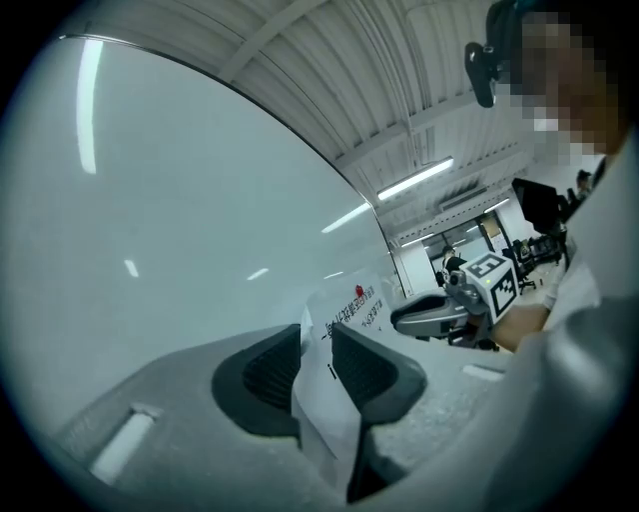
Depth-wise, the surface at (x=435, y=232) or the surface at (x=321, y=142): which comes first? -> the surface at (x=321, y=142)
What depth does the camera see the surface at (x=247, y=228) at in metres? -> about 0.13m
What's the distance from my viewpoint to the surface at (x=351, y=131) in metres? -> about 1.39m
